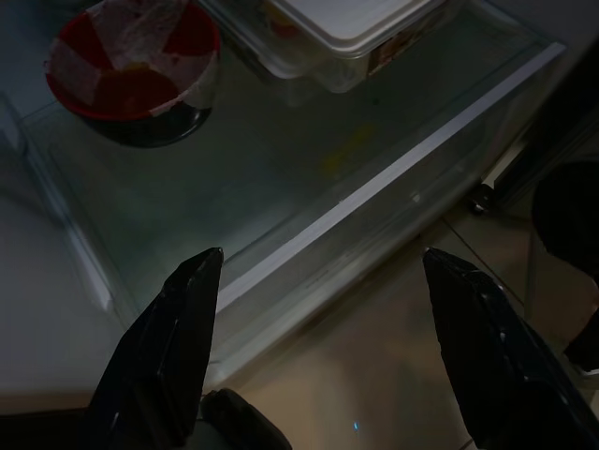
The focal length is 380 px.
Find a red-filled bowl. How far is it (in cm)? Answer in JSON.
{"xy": [140, 83], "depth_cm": 28.6}
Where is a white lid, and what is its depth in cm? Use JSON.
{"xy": [350, 27], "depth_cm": 20.9}
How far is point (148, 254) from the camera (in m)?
0.294
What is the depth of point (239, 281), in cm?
25.2
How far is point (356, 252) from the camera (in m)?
0.464
